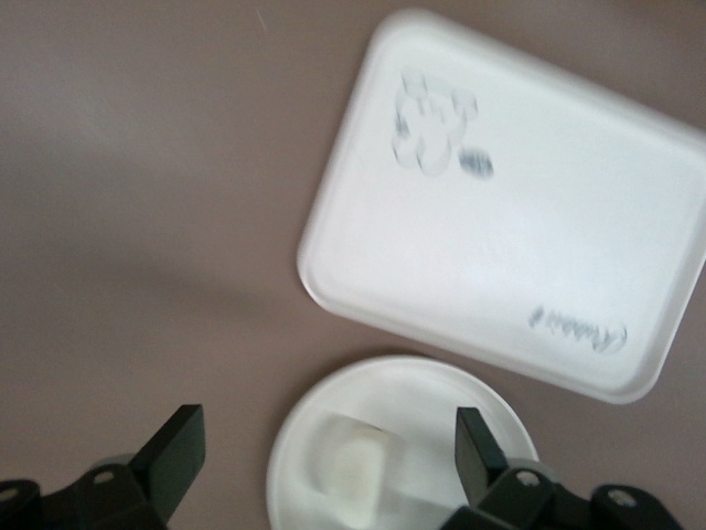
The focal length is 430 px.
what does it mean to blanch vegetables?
boil briefly, then chill in ice water
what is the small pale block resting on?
the round white dish
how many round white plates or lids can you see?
there's just one.
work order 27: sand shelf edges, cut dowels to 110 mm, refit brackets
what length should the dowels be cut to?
the dowels should be cut to 110 mm.
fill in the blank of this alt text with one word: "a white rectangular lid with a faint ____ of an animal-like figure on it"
drawing
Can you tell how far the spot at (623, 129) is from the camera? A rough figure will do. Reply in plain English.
33 cm.
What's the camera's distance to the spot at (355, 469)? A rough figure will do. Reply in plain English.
Somewhere near 33 cm.
